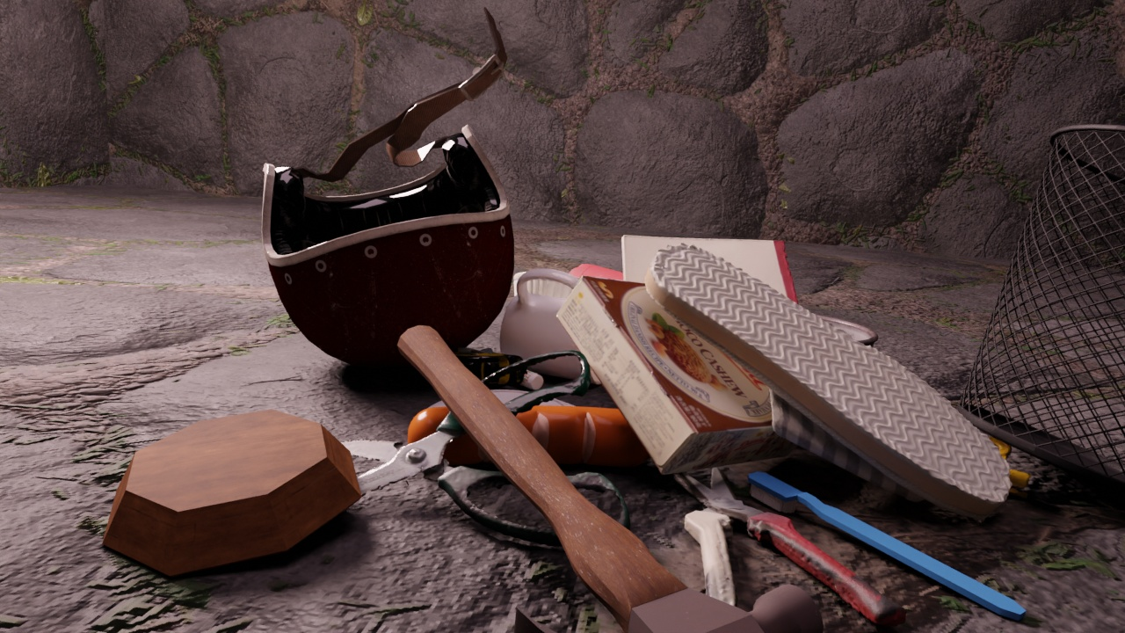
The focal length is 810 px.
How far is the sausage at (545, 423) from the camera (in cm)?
53.6
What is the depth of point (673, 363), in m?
0.549
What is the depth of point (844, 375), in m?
0.518
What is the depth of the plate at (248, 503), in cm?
42.8
